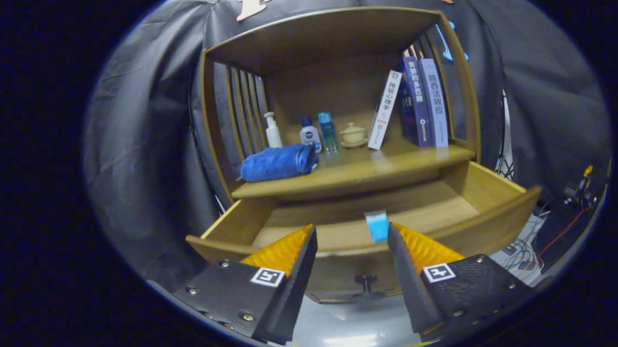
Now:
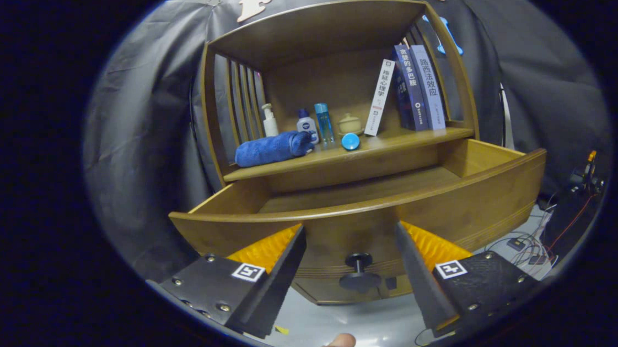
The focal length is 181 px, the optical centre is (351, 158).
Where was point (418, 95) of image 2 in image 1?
[423, 111]
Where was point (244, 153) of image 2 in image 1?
[250, 169]
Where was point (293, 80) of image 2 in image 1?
[295, 85]
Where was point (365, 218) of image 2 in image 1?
[375, 255]
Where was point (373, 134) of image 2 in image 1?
[377, 148]
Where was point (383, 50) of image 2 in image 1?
[389, 56]
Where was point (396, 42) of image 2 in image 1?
[402, 48]
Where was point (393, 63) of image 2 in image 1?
[400, 74]
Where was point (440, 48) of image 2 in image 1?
[447, 55]
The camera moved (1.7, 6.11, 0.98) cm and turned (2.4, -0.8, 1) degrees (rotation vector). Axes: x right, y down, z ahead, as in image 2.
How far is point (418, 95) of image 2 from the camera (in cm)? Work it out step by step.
Same point in image 1: (423, 111)
Lens distortion: too large to triangulate
Depth by eye ≈ 40.5 cm
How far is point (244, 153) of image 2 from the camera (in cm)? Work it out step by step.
Same point in image 1: (250, 169)
Lens distortion: too large to triangulate
Depth by eye ≈ 35.6 cm
